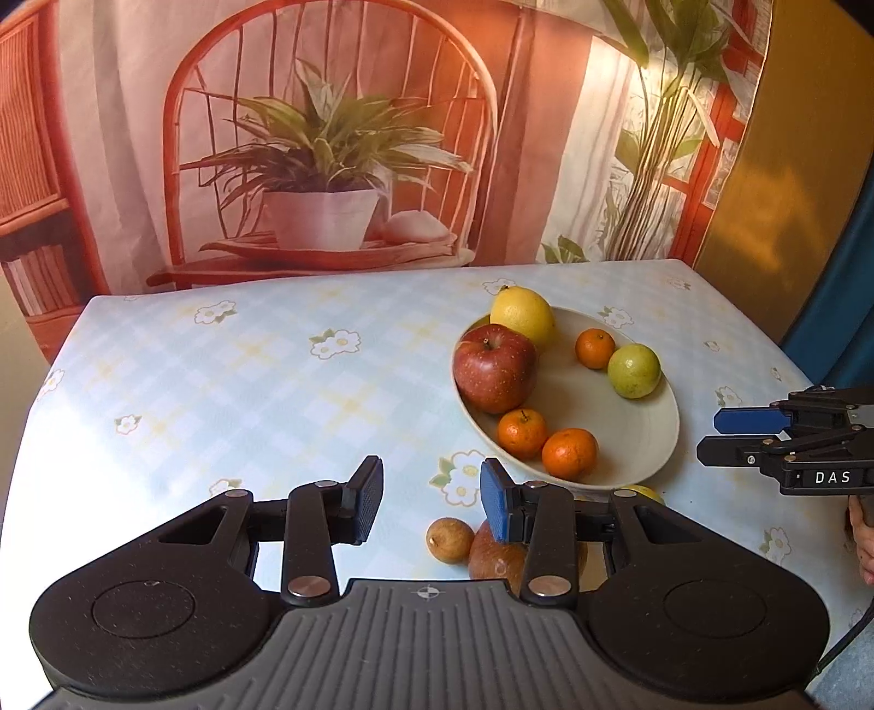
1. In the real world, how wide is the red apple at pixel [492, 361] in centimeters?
roughly 5.6cm
